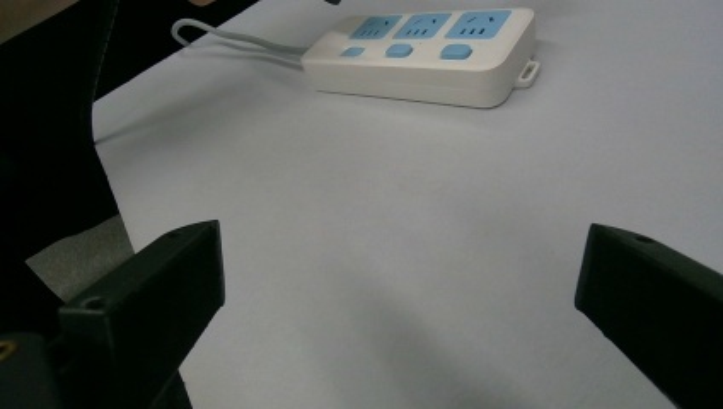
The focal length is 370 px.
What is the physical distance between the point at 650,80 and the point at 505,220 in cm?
11.9

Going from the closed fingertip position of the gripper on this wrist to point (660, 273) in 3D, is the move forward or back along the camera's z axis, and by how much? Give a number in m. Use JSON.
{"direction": "back", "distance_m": 0.045}

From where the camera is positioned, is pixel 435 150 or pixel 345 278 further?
pixel 435 150

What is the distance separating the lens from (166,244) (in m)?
0.080

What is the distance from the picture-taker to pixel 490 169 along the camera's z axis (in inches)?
7.82

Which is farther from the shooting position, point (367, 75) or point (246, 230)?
point (367, 75)

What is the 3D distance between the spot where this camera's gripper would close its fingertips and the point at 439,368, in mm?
70

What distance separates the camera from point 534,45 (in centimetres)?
23.8

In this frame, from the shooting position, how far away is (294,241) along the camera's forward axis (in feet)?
0.703

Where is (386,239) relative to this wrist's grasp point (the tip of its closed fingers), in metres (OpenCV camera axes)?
(0.004, 0.012, 0.080)

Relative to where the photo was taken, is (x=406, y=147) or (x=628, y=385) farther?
(x=406, y=147)

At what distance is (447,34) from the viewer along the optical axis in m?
0.244

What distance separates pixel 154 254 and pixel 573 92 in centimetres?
22.9

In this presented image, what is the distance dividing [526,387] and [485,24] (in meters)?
0.210

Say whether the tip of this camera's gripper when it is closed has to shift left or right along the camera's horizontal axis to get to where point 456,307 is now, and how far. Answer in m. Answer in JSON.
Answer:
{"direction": "right", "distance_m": 0.032}

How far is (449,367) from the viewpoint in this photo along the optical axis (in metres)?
0.144

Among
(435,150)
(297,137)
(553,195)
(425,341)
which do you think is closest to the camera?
(425,341)

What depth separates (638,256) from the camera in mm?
72

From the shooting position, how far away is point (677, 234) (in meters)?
0.146

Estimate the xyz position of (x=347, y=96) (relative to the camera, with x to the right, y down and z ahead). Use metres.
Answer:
(-0.011, -0.086, 0.294)

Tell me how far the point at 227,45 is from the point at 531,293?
0.468 metres

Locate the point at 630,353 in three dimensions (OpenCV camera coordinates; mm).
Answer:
(55, 31, 75)

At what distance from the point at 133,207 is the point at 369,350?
0.795ft

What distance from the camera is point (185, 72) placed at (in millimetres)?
464

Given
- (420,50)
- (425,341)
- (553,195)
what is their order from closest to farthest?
1. (425,341)
2. (553,195)
3. (420,50)

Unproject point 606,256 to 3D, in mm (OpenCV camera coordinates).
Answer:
(53, 11, 80)

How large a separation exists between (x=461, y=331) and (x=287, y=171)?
0.527 feet
